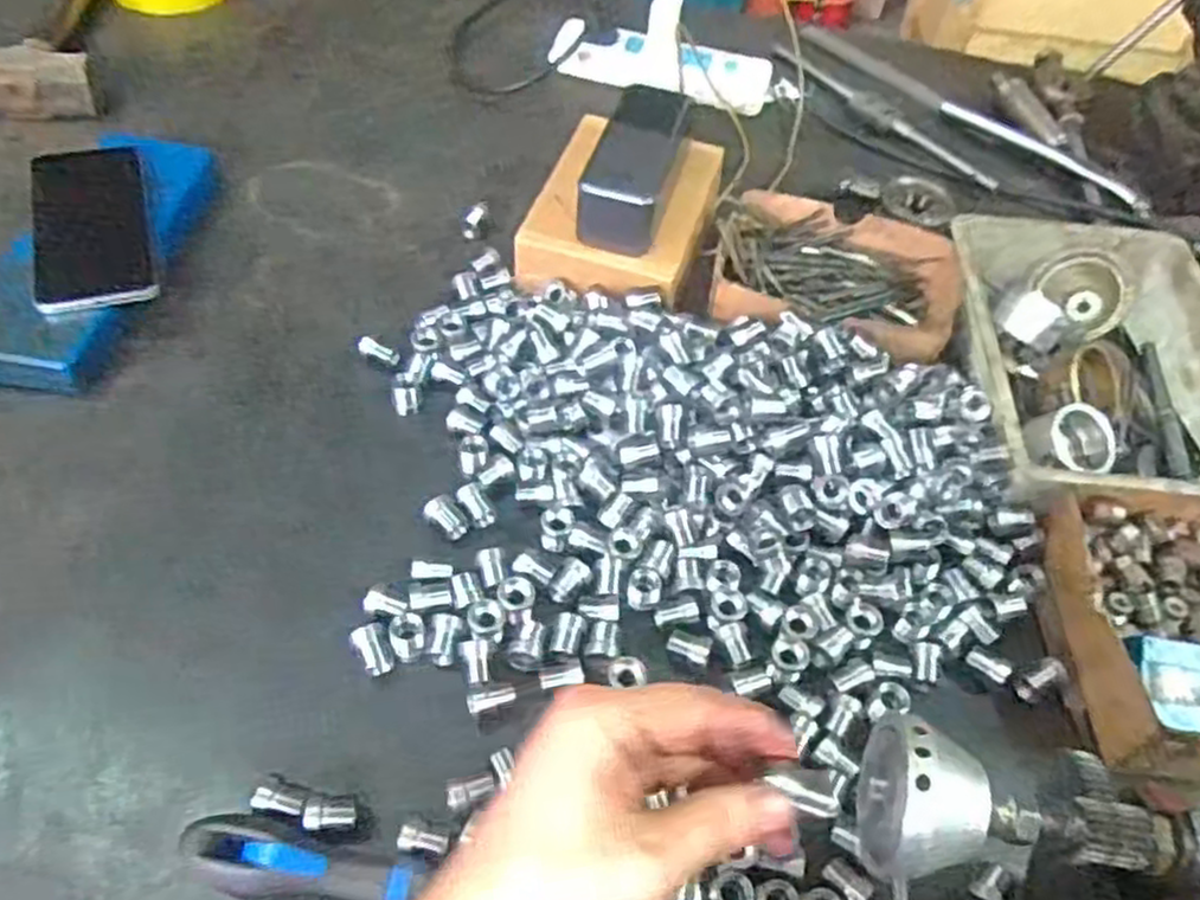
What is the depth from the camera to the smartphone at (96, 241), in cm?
63.9
